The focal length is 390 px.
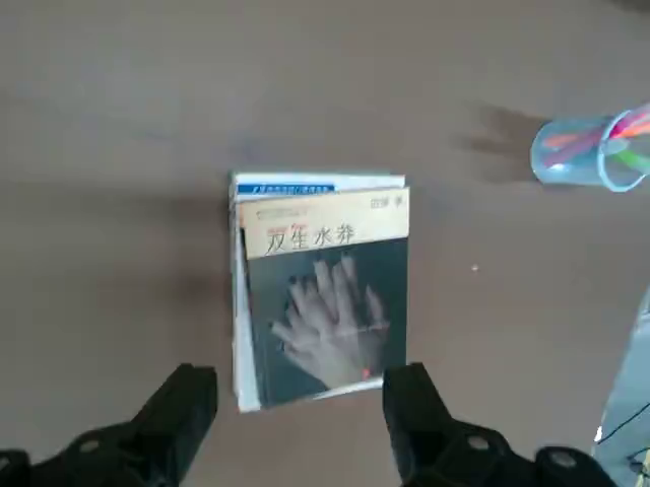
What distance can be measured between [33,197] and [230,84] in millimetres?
195

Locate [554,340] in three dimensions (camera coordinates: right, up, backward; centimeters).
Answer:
(35.5, -14.6, -61.4)

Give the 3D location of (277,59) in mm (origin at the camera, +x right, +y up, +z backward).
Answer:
(-48, 180, -373)

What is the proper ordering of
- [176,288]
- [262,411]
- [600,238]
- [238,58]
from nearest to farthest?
[238,58] → [176,288] → [262,411] → [600,238]

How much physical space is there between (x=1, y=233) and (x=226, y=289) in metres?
0.195

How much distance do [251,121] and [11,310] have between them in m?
0.272

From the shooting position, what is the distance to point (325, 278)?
1.241 ft

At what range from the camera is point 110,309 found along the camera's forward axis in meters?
0.370

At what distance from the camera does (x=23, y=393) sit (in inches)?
14.15

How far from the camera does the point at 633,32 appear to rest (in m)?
0.525

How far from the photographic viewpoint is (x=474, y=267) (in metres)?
0.520

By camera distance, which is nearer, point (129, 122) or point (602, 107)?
point (129, 122)

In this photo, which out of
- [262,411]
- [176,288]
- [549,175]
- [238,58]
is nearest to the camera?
[238,58]

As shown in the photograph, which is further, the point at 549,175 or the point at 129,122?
the point at 549,175

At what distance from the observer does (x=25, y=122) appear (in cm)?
31.5

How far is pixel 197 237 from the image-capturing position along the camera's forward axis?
38.4 centimetres

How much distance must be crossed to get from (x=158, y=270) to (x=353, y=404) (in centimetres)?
29.1

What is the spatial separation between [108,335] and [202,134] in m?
0.212

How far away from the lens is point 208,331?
16.11 inches

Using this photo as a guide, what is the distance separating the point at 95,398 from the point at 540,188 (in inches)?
23.03

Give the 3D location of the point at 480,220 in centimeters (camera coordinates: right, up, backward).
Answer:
(19.7, 3.5, -50.6)

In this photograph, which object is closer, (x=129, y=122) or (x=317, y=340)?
(x=129, y=122)

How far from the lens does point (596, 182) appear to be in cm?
45.7
